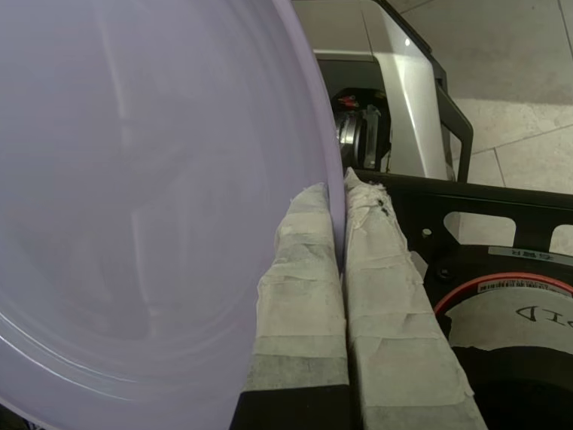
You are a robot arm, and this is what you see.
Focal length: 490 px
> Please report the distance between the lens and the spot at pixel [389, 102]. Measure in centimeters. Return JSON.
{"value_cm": 83.5}
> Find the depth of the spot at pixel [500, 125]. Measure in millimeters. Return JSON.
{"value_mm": 1001}
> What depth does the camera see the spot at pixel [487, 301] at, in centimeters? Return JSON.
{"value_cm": 19.4}
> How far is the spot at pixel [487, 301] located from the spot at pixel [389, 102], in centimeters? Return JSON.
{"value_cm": 68.7}
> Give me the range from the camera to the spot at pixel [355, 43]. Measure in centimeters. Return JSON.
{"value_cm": 82.0}
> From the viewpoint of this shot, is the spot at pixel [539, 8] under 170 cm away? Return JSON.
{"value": true}
